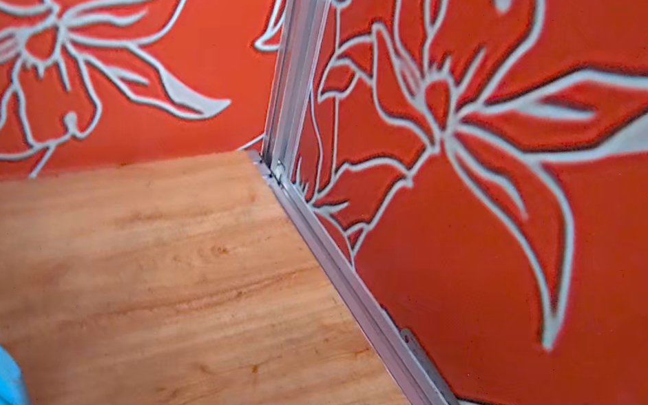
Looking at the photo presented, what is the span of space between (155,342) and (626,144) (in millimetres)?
317

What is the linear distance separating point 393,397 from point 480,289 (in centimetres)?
10.3

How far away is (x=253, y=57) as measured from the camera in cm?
53.7

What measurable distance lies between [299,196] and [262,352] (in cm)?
28.0

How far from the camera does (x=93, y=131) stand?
0.481 meters

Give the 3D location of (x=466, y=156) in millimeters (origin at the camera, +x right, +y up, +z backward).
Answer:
(100, 31, -390)

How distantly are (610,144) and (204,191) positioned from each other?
34.2 centimetres

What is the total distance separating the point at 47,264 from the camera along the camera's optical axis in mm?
364

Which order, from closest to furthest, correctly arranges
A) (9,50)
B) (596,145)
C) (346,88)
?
(596,145) < (9,50) < (346,88)

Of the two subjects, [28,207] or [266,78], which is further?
[266,78]

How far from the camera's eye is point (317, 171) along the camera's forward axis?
57.4 cm

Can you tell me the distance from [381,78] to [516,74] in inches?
5.29

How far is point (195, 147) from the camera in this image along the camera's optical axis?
561mm

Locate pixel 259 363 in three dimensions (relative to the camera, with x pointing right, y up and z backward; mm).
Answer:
(-51, -116, -351)

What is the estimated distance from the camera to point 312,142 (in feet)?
1.881

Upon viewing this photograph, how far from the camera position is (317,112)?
1.831ft

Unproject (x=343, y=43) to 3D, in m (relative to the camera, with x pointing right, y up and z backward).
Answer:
(0.014, 0.149, -0.498)

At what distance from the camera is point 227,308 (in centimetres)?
38.2

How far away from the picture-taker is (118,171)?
1.594 feet

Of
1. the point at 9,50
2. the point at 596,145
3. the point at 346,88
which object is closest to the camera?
the point at 596,145

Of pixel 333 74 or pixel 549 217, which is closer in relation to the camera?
pixel 549 217

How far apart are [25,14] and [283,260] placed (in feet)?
1.069

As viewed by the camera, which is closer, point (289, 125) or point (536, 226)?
point (536, 226)
